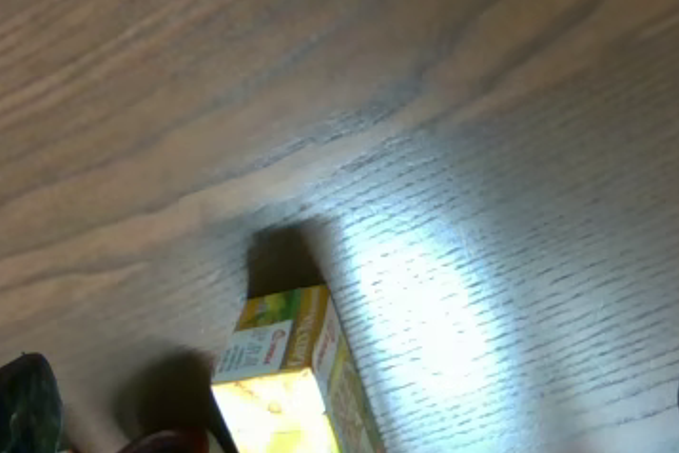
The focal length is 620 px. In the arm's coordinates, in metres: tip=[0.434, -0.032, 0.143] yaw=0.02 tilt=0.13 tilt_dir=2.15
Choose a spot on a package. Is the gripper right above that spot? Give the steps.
Package: pixel (288, 383)
Going straight down, the gripper lands at: (384, 140)
Error right in the image ≈ -0.030 m
Error up in the image ≈ -0.073 m
Image right, in the arm's axes = (cos(yaw), sin(yaw)) = (cos(0.02), sin(0.02)) = (1.000, 0.020)
Image up, in the arm's axes = (-sin(yaw), cos(yaw)) = (-0.020, 1.000)
Move = error right × image right + error up × image up = -0.030 × (1.000, 0.020) + (-0.073) × (-0.020, 1.000) = (-0.029, -0.074) m
Goal = tip + move = (0.434, -0.032) + (-0.029, -0.074) = (0.405, -0.106) m
Distance to move = √((-0.029)² + (-0.074)²) = 0.079 m
Lined up (within 0.02 m)? 0.079 ≥ 0.02, so no
